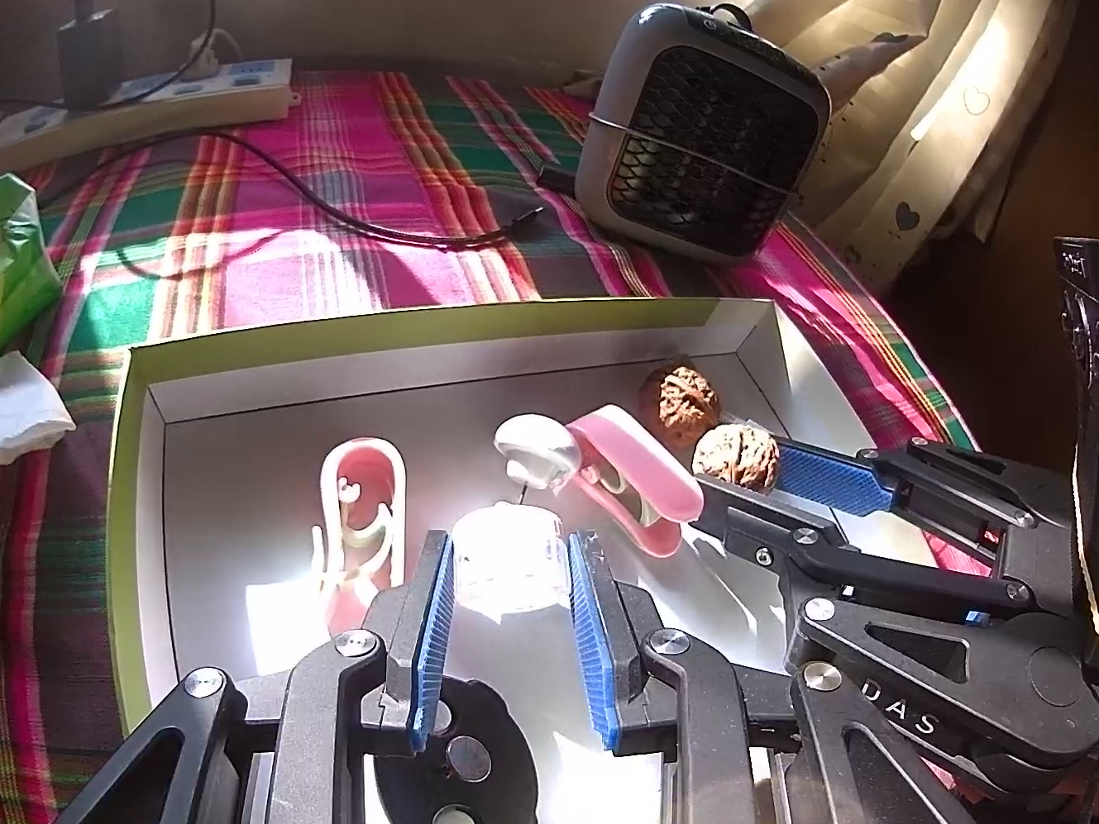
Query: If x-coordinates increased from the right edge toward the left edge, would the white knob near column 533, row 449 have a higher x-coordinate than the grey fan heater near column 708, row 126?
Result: Yes
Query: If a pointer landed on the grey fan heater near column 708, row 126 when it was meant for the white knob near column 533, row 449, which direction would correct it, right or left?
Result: Left
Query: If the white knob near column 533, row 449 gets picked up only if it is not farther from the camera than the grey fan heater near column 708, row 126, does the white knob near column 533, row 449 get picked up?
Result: Yes
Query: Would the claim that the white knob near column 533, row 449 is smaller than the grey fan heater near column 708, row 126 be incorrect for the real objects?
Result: No
